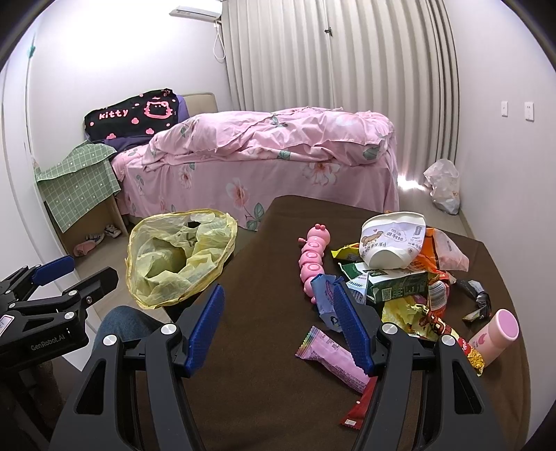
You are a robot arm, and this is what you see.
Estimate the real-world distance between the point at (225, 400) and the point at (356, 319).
16.6 cm
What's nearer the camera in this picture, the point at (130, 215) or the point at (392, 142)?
The point at (392, 142)
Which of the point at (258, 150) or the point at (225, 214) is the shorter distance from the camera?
The point at (225, 214)
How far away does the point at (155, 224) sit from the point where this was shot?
42.5 cm
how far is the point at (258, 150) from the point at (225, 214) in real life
27.5 cm
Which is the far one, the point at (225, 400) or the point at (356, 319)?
The point at (225, 400)
